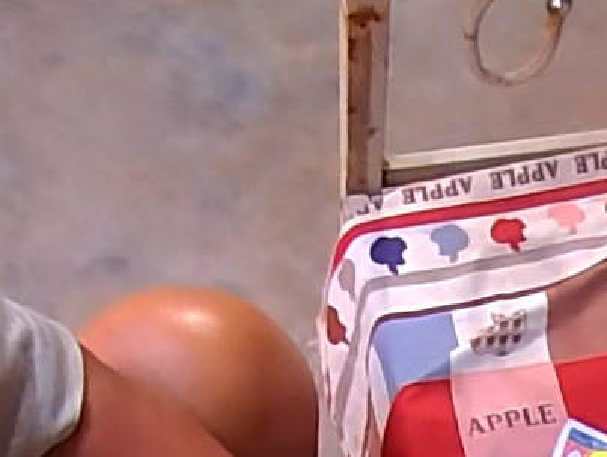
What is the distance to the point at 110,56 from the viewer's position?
131.7cm

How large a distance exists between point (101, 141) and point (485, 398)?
813 millimetres

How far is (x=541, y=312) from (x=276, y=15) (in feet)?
2.942

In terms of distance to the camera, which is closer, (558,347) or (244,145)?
(558,347)

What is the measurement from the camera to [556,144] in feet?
2.360

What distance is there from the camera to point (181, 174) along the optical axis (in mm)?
1188

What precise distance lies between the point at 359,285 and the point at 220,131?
0.618 m

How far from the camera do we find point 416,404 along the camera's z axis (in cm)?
55.7

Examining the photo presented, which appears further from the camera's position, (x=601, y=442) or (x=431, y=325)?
(x=431, y=325)

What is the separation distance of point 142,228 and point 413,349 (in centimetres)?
64.4

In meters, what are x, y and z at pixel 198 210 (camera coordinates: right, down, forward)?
(-0.138, -0.023, 1.163)

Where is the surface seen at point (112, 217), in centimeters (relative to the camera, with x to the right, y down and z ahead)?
(-25.3, -1.3, 117.4)

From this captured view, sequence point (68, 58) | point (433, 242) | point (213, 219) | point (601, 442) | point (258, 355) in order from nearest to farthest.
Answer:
point (258, 355)
point (601, 442)
point (433, 242)
point (213, 219)
point (68, 58)

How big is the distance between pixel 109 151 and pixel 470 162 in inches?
26.00

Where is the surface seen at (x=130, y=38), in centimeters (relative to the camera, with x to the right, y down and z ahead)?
(-25.8, -28.2, 133.9)

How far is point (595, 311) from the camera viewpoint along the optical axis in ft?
1.985

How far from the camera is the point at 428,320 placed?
0.610m

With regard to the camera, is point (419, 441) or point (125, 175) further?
point (125, 175)

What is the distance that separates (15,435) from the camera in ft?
1.079

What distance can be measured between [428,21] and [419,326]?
83.6cm

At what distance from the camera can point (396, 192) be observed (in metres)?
0.691

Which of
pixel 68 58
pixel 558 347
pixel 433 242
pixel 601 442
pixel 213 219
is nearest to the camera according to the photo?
pixel 601 442

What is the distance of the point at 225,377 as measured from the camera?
429mm
